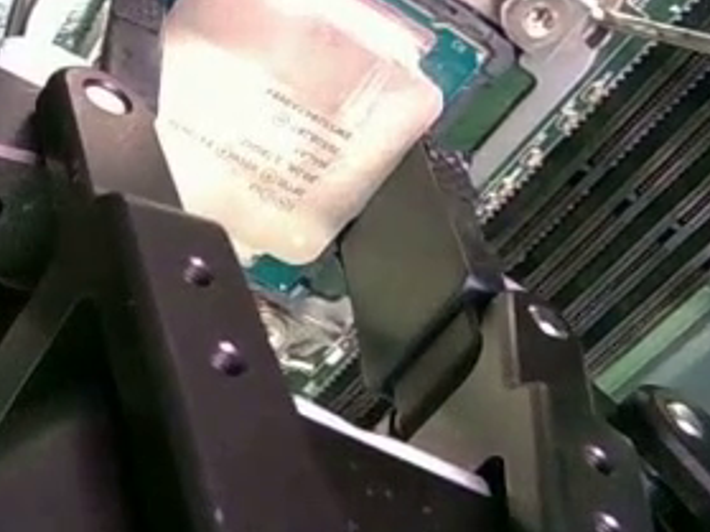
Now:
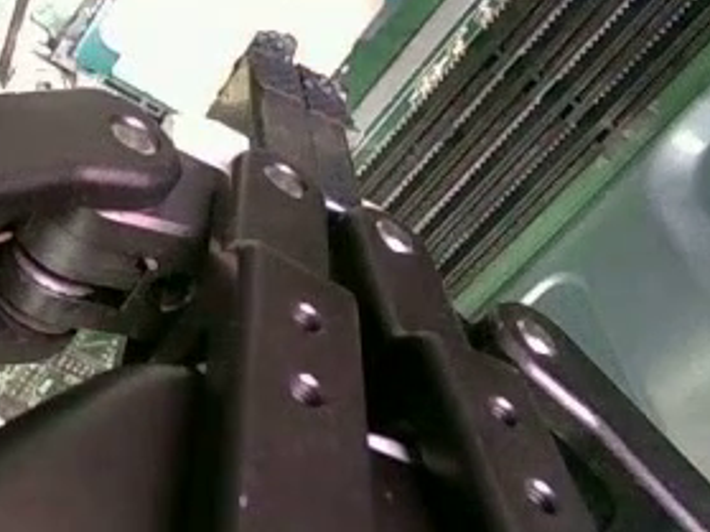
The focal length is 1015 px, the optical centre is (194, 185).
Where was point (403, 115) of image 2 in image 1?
hidden
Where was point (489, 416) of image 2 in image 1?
on the gripper
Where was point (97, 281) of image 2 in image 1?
moved
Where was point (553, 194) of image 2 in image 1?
[643, 327]
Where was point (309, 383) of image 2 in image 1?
on the gripper
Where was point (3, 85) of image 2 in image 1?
out of view
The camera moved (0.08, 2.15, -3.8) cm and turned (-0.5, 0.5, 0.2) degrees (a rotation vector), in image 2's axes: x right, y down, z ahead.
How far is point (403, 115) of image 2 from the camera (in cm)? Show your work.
Same point in image 1: hidden, so can't triangulate
Depth ≈ 21.0 cm
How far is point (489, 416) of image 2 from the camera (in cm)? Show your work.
Same point in image 1: it moves with the camera, so can't triangulate
Depth ≈ 9.2 cm
